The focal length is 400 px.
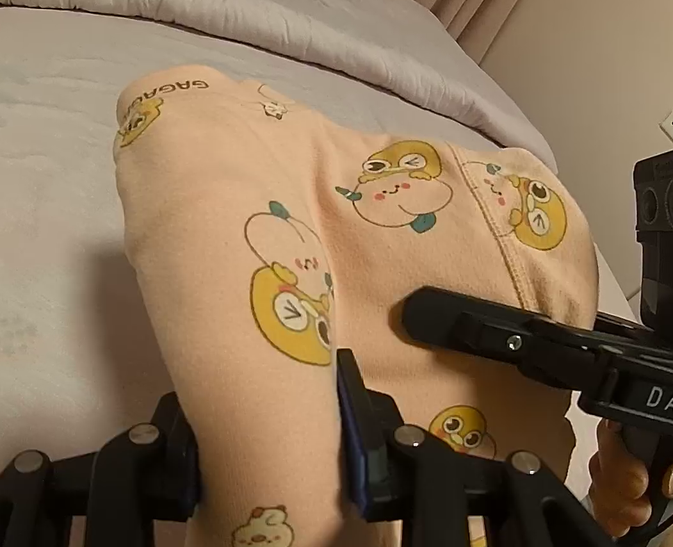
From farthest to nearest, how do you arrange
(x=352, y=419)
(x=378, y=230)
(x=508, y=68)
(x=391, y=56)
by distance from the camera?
(x=508, y=68)
(x=391, y=56)
(x=378, y=230)
(x=352, y=419)

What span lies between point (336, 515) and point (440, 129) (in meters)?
0.668

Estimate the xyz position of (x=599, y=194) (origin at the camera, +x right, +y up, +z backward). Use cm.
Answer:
(84.8, 23.7, -104.0)

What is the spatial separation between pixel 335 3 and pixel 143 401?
880 millimetres

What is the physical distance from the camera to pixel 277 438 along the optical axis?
0.076 meters

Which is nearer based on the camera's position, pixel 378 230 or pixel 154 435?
pixel 154 435

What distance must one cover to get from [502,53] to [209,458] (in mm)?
1657

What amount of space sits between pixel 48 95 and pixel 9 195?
137 millimetres

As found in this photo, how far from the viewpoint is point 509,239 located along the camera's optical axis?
144 millimetres

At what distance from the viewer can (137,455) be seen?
6.5cm

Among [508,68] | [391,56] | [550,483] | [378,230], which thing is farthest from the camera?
[508,68]

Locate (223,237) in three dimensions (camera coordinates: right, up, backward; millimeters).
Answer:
(-26, 8, -89)

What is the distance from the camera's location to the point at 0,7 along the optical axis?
11.08 inches

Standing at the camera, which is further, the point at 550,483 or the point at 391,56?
the point at 391,56

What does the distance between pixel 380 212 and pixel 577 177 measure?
127.4 centimetres

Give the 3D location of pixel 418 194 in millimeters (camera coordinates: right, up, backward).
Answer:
(33, 31, -151)

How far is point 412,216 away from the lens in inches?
5.72

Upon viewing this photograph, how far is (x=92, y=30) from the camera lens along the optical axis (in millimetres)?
356

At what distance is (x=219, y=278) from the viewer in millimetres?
85

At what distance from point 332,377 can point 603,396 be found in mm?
89

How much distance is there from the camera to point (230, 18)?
46.2 centimetres

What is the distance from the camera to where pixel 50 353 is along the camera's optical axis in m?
0.160

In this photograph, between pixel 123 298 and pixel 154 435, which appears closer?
pixel 154 435
